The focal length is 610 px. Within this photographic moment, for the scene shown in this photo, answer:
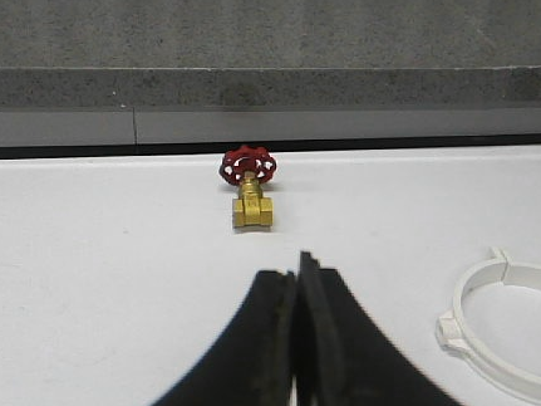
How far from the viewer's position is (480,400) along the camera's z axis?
0.402m

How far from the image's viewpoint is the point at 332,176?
0.596 meters

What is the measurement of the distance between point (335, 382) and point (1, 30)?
0.627 meters

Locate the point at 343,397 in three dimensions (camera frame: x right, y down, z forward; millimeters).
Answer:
(9, 23, 76)

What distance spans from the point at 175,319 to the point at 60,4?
40.9cm

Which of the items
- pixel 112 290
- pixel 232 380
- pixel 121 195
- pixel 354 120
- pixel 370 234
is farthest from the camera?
pixel 354 120

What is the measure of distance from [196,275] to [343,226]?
0.445 ft

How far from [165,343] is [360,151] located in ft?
0.975

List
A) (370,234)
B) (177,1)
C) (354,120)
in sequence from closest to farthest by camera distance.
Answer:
(370,234) < (354,120) < (177,1)

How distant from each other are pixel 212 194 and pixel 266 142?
9.3cm

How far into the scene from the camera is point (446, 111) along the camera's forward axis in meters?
0.620

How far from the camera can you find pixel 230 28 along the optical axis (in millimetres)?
640

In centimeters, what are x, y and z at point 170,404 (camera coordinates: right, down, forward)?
(-1.2, 2.4, 7.5)

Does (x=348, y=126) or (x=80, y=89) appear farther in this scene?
(x=348, y=126)

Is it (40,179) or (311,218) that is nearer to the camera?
(311,218)

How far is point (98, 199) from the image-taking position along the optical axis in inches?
22.12

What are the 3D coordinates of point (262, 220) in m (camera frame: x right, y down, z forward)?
(-0.006, 0.015, 0.524)

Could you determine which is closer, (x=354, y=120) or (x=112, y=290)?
(x=112, y=290)

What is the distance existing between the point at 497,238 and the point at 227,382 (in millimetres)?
488

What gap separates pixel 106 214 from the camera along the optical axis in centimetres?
54.5

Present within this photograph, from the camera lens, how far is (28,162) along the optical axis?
0.604 m

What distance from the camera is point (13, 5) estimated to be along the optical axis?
0.669m

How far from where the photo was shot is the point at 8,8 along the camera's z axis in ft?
2.170
